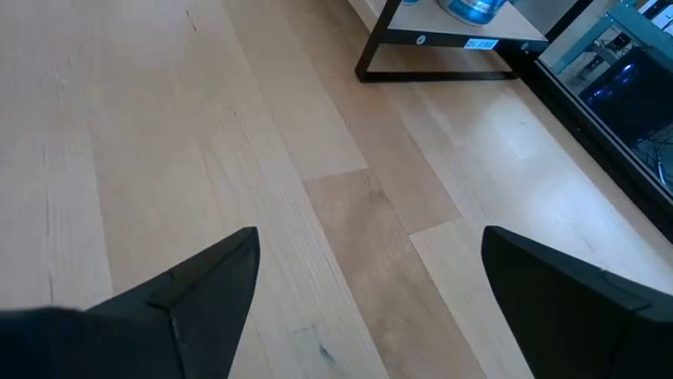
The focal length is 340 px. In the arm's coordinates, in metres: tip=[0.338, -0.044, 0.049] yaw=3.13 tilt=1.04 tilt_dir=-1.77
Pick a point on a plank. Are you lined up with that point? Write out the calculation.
Plank: pixel (424, 347)
Spot straight below the gripper: (319, 305)
Offset right in the image ≈ 0.052 m
Offset up in the image ≈ -0.014 m
Image right, in the arm's axes = (cos(yaw), sin(yaw)) = (cos(3.13), sin(3.13)) = (-1.000, 0.012)
Image up, in the arm's axes = (-sin(yaw), cos(yaw)) = (-0.012, -1.000)
Move = offset right · image right + offset up · image up = 0.052 · (-1.000, 0.012) + (-0.014) · (-0.012, -1.000) = (-0.052, 0.015) m
Goal = tip + move = (0.338, -0.044) + (-0.052, 0.015) = (0.286, -0.029) m
Length of the move = √((-0.052)² + 0.015²) = 0.054 m
Lined up (within 0.02 m)? 0.054 ≥ 0.02, so no
